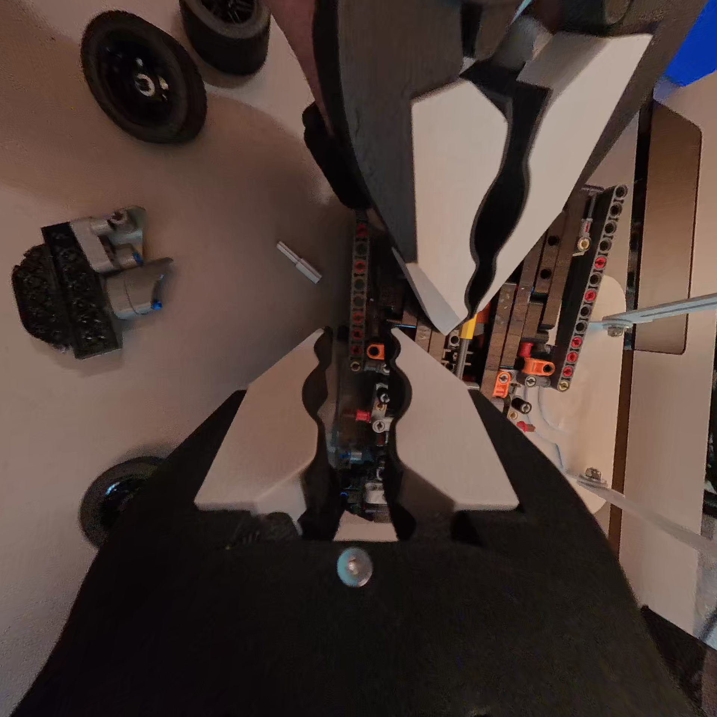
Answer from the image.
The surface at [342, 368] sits 0.19m from the camera.
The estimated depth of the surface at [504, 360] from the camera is 0.16m.
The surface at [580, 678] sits 0.04m from the camera.
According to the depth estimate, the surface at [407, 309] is 0.15m from the camera.
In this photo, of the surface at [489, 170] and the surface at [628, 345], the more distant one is the surface at [628, 345].
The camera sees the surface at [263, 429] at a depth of 0.08m.
